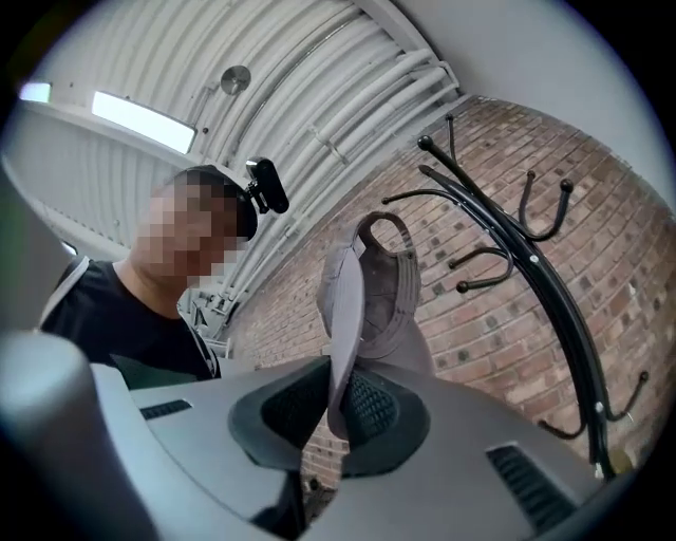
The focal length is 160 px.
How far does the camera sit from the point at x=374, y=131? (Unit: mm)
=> 875 millimeters.
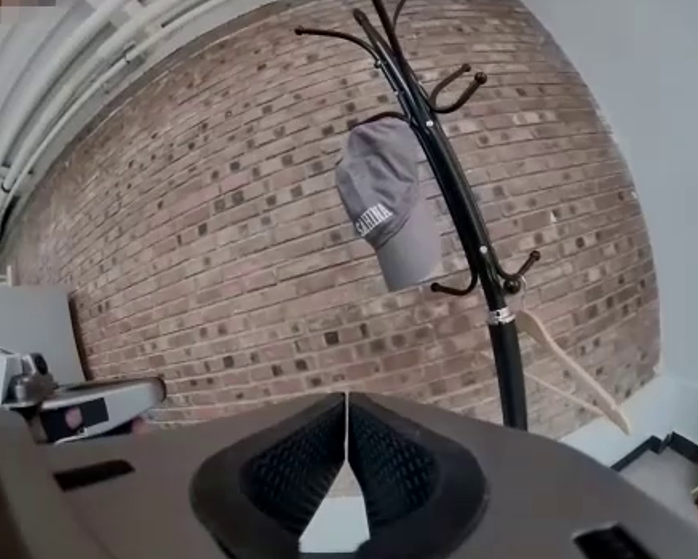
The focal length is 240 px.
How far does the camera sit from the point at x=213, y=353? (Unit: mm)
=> 777 millimeters.
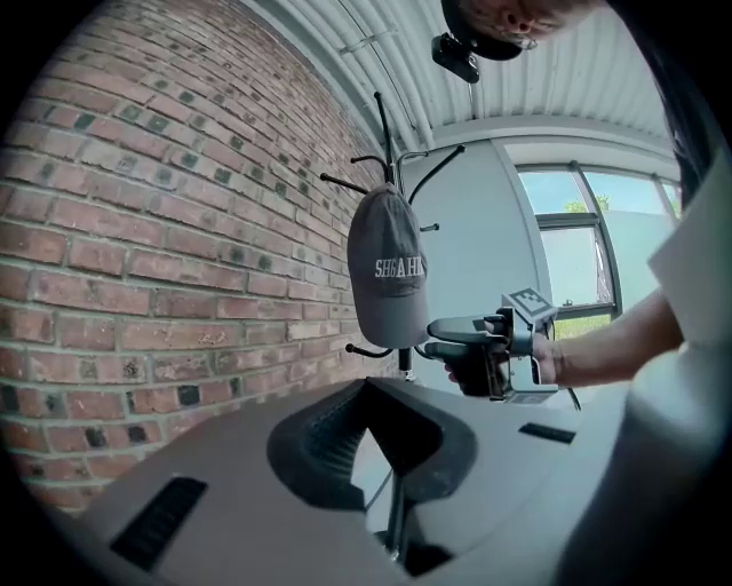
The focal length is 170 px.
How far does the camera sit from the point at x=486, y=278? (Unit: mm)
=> 1131 millimeters.
